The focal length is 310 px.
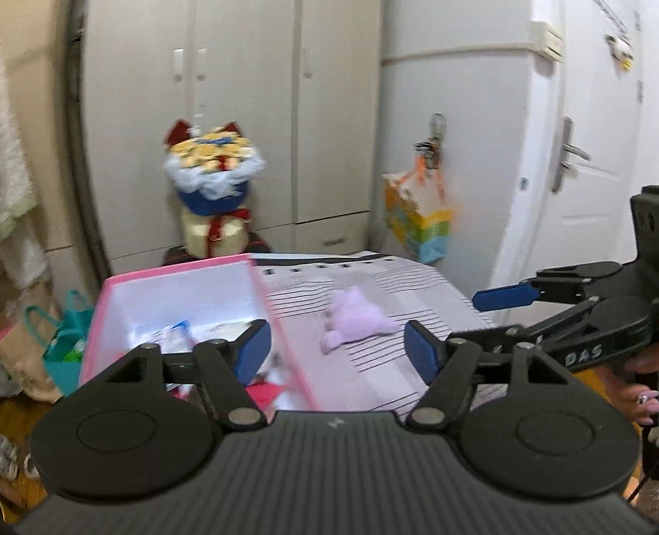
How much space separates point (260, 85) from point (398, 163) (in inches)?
22.35

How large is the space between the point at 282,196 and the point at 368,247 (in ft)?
1.624

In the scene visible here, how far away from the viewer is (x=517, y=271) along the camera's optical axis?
0.811 metres

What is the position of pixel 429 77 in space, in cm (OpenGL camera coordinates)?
(32.5, 61.3, -84.2)

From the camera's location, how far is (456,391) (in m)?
0.070

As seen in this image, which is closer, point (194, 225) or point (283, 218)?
point (194, 225)

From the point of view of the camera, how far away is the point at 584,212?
0.814m

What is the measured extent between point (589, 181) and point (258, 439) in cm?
117.2

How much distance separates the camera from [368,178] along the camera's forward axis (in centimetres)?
122.7

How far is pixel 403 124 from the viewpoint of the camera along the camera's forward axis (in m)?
1.026

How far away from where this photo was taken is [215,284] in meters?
0.403

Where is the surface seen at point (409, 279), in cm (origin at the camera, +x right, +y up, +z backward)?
(15.5, -2.3, -59.3)

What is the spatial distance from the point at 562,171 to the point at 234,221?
3.085ft

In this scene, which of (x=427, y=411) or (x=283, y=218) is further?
(x=283, y=218)

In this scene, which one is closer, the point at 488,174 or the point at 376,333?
the point at 376,333

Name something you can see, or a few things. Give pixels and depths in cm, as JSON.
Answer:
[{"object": "rectangular pink box", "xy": [184, 279], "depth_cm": 38.1}, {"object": "bed", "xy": [415, 288], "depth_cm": 56.8}, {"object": "fuzzy lilac plush toy", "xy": [357, 316], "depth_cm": 43.2}]

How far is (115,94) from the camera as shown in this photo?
648 mm

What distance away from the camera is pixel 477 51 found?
630 millimetres
